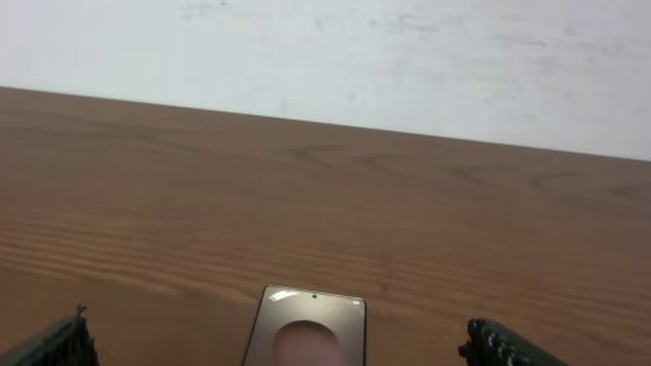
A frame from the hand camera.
Say whether the spot at pixel (175, 48) sits closer to the lens than the spot at pixel (106, 200) does. Answer in JSON.
Answer:
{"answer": false}
Is it the spot at pixel (485, 89) or the spot at pixel (0, 216) that's farther from the camera? Answer in JSON.
Answer:
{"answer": "spot at pixel (485, 89)"}
Does the spot at pixel (351, 235) appear deeper in the image than the spot at pixel (136, 323)? Answer in JSON.
Answer:
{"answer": true}
i need the depth for the spot at pixel (234, 240)
Answer in meters. Answer in JSON.
Answer:
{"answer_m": 0.375}
Distance between the spot at pixel (351, 235) and the spot at pixel (0, 216) please
Answer in meters. Answer in JSON.
Answer:
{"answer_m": 0.312}
Give an estimate of the distance between the spot at pixel (175, 48) and the spot at pixel (234, 240). Answer in meters. Answer in JSON.
Answer:
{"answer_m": 0.315}
